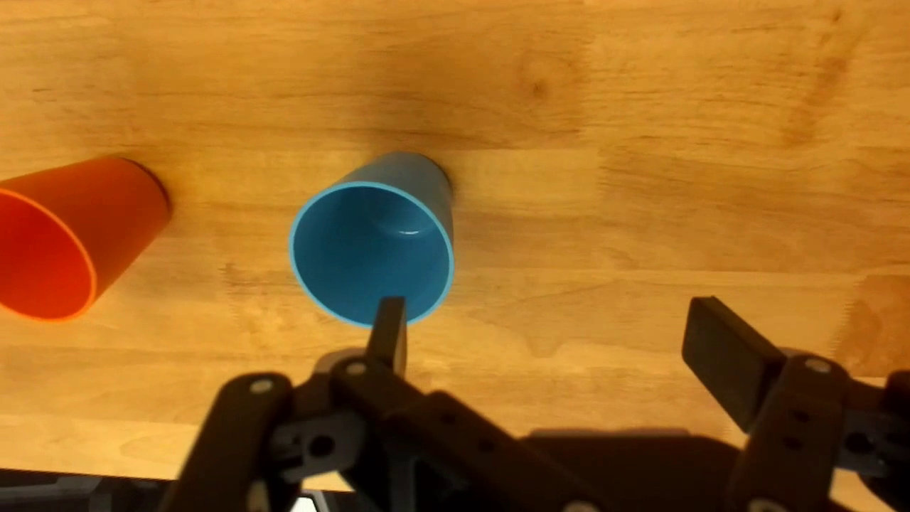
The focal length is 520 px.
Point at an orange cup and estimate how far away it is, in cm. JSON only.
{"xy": [87, 208], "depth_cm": 26.7}
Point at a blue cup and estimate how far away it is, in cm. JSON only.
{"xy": [371, 232], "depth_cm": 30.9}
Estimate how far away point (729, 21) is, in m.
0.250
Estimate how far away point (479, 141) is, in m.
0.292
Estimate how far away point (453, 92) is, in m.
0.281
